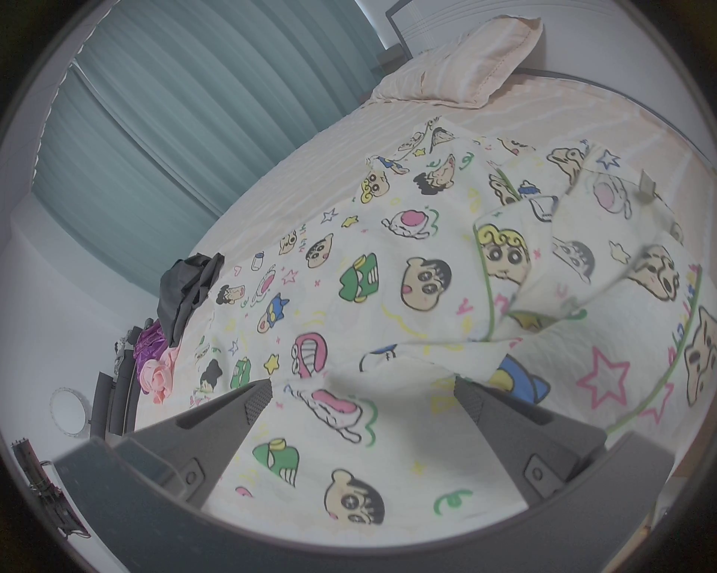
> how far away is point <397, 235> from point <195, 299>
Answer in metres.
0.545
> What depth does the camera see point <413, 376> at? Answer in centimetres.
10.6
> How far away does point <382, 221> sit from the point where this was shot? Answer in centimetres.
19.9
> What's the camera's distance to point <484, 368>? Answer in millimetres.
84
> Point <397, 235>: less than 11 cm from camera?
no
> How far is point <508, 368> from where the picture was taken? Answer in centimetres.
7.4
